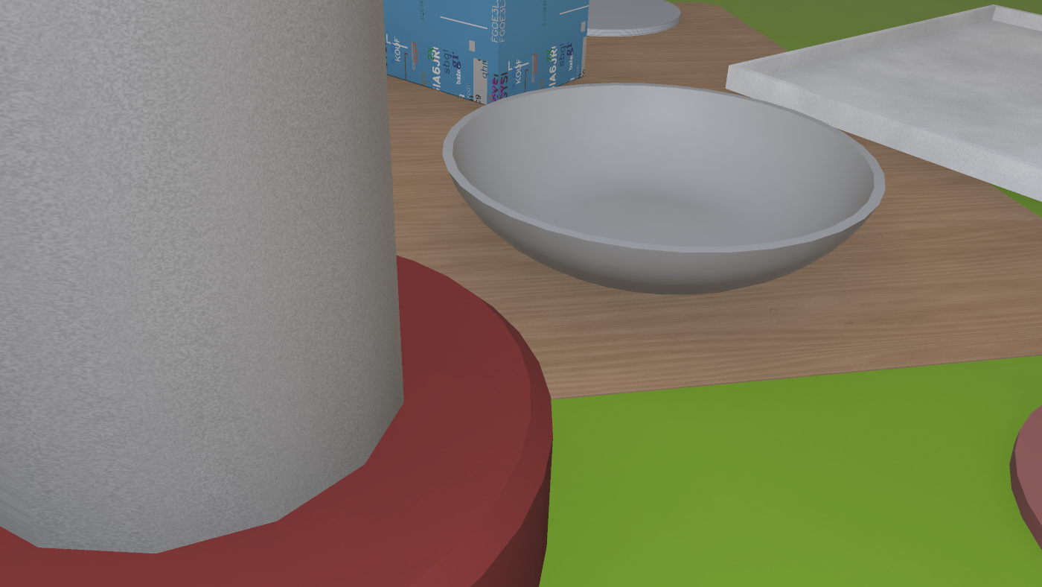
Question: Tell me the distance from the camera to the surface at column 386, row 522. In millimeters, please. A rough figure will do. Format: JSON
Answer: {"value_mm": 132}

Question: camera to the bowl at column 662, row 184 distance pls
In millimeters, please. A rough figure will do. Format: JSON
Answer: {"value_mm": 315}

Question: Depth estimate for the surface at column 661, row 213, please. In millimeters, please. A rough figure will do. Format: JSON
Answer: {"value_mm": 296}

